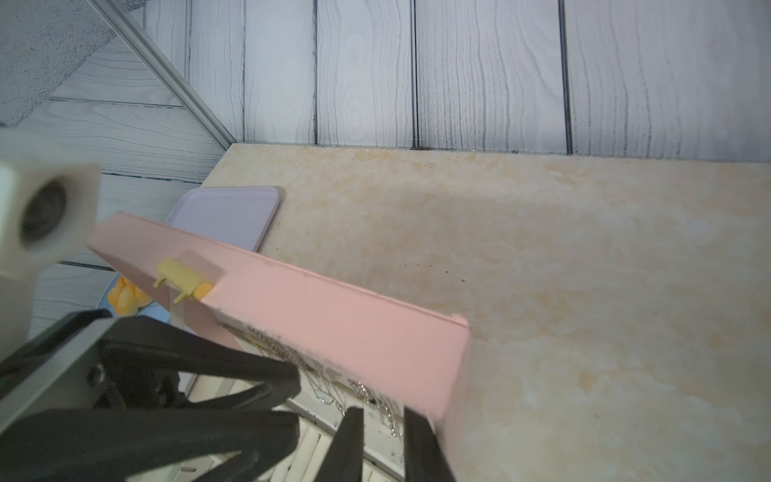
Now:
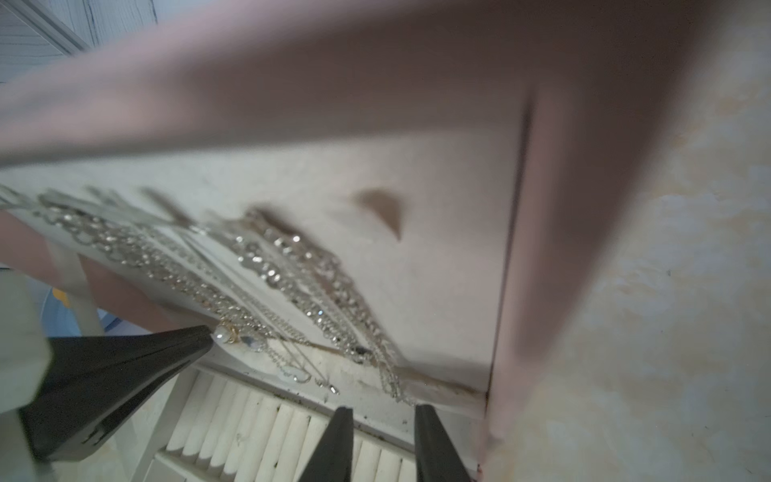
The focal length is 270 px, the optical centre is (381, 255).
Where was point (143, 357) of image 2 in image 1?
moved
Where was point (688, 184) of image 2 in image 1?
out of view
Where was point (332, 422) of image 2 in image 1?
on the gripper
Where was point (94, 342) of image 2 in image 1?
moved
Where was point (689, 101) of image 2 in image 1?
out of view
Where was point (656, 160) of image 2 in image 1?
out of view
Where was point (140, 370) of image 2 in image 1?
moved
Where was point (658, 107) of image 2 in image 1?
out of view
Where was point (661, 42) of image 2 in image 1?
out of view
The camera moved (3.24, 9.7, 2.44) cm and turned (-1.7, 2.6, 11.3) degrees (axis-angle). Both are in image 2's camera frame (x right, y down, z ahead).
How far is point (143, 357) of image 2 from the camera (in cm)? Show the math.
Match in image 1: it moved, so can't triangulate
Depth ~ 13.3 cm
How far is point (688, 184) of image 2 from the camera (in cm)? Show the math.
Match in image 1: out of view, so can't triangulate
Depth ~ 4.4 cm
